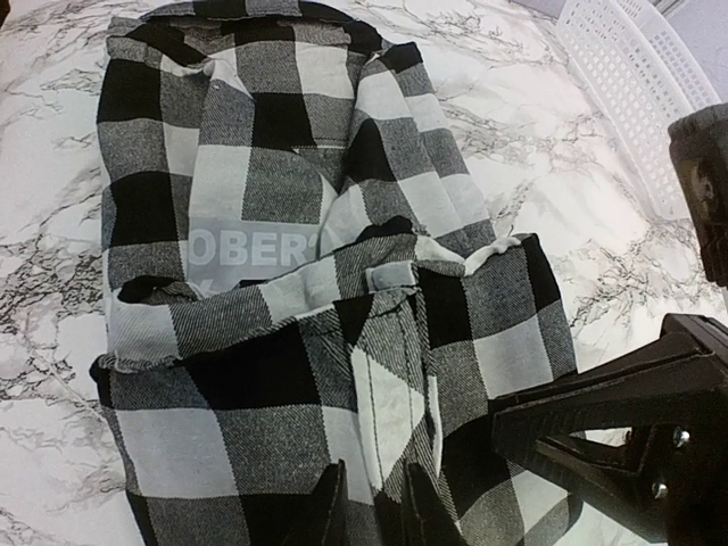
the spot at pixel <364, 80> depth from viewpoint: 8.8 inches.
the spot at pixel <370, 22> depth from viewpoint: 10.7 inches.
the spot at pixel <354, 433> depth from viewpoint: 5.4 inches.
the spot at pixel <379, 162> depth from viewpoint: 8.0 inches.
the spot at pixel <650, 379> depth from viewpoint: 3.8 inches.
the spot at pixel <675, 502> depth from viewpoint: 3.3 inches.
